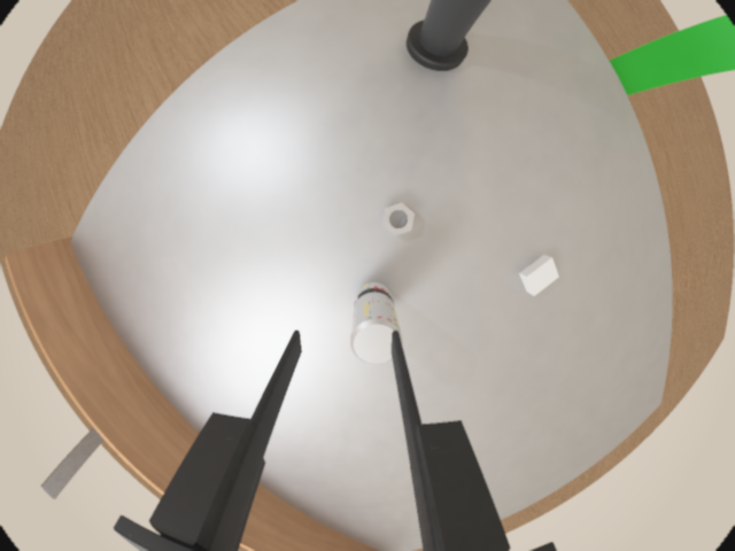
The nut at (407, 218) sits 35.4 cm from the camera.
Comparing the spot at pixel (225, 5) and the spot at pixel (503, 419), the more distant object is the spot at pixel (225, 5).
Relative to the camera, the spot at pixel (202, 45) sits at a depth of 100.6 cm.
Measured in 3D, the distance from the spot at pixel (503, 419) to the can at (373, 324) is 42.4 cm.
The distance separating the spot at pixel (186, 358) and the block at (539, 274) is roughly 62.7 cm.
